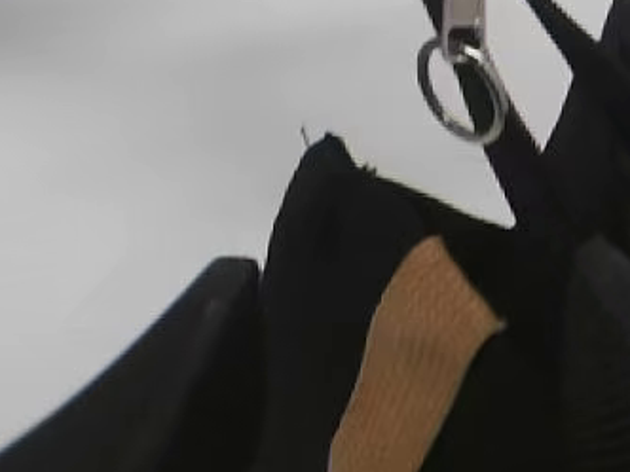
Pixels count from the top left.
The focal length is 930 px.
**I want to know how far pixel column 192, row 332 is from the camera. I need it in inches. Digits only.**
3.9

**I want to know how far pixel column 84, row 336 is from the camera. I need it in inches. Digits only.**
15.3

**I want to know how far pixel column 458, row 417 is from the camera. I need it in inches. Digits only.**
8.5

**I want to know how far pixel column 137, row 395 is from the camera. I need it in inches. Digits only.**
3.5

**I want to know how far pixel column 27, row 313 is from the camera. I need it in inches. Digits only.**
15.5

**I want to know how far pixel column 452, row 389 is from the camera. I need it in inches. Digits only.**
8.3

